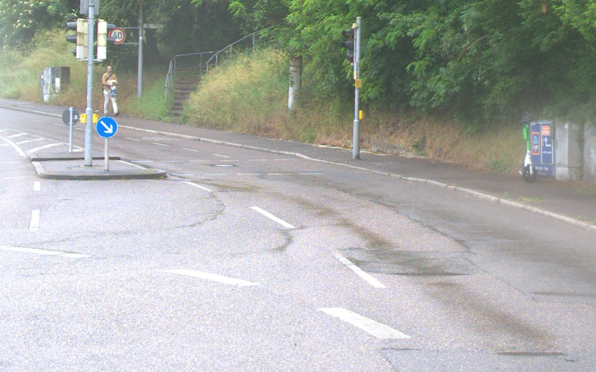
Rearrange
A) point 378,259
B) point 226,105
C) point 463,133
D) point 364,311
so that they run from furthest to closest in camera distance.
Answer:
point 226,105
point 463,133
point 378,259
point 364,311

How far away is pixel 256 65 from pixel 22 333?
125 ft

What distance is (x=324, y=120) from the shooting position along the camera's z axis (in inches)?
1588

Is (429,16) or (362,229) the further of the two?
(429,16)

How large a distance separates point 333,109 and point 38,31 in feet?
103

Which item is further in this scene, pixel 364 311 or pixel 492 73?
pixel 492 73

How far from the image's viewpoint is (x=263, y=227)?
18.6 m

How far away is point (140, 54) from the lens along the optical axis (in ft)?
181

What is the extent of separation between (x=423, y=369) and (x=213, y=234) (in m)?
9.06

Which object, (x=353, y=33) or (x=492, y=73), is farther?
(x=353, y=33)

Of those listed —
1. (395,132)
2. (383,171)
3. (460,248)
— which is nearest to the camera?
(460,248)

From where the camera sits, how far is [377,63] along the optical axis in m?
35.2

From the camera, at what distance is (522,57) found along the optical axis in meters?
27.0

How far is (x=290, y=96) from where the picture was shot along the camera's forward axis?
1730 inches

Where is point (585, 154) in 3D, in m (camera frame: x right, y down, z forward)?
(5.30, -0.58, 26.46)

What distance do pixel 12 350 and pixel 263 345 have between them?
1.68m

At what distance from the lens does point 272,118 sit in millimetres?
42879

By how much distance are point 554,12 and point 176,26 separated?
29399 mm

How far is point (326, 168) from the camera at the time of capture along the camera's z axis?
31560 mm

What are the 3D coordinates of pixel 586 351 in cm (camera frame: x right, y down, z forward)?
(198, 113, 989)

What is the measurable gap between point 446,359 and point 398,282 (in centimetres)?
421

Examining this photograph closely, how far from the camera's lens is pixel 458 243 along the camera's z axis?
56.5 ft

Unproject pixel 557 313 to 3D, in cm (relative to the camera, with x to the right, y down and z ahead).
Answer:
(211, 103, 1175)
